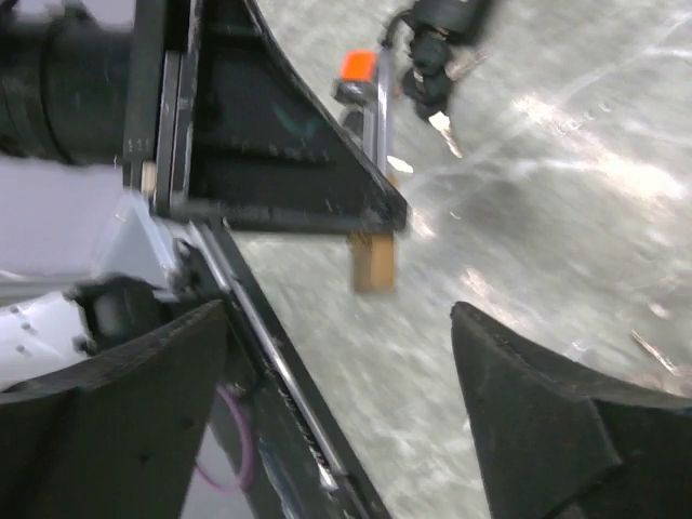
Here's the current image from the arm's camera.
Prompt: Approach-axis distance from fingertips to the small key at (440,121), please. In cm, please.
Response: 21.3 centimetres.

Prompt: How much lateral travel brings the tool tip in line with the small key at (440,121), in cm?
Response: 7.1 centimetres to the right.

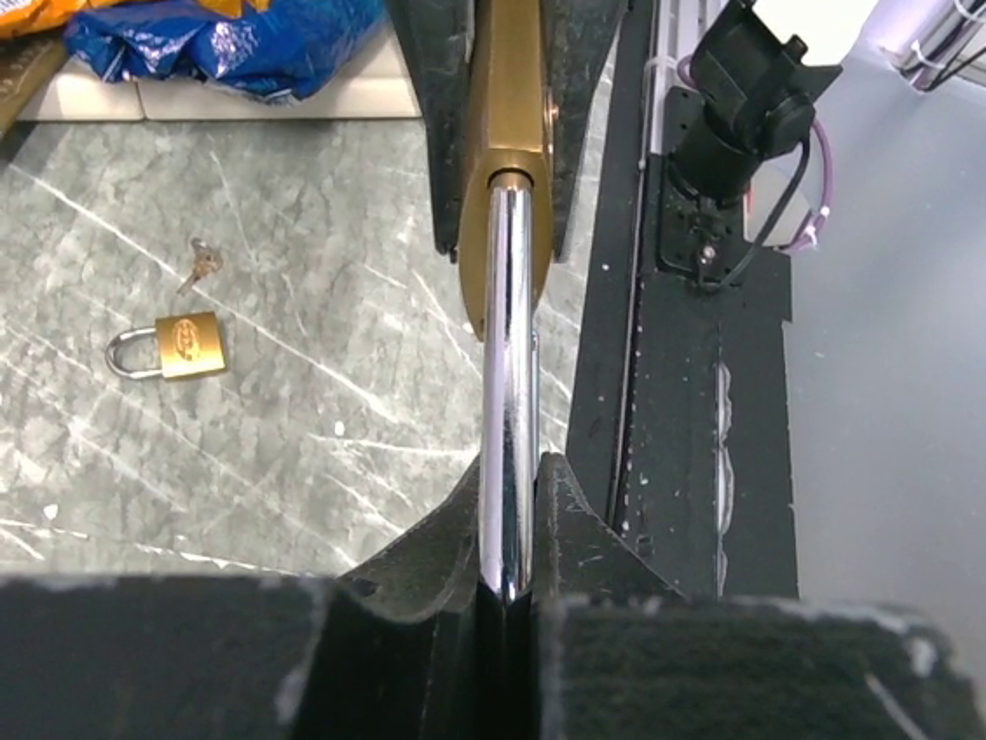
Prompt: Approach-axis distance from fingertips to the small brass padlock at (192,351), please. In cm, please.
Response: 17.0 centimetres.

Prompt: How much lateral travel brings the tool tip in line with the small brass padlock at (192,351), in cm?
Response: 19.8 centimetres to the left.

